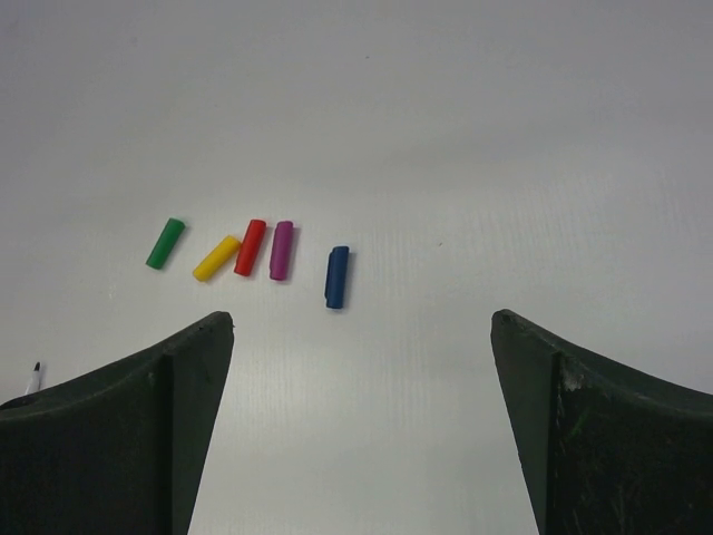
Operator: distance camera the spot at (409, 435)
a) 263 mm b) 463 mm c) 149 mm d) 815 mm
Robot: a) 263 mm
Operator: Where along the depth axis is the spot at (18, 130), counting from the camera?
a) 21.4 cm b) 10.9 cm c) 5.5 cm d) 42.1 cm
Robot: d) 42.1 cm
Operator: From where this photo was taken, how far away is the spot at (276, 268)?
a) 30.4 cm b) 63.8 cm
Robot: a) 30.4 cm
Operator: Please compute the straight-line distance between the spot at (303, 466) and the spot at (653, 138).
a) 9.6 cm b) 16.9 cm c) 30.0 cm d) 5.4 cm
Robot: c) 30.0 cm
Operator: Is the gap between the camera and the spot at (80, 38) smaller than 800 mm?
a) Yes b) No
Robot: a) Yes
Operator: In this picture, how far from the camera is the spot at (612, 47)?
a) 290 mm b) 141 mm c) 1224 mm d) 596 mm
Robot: a) 290 mm
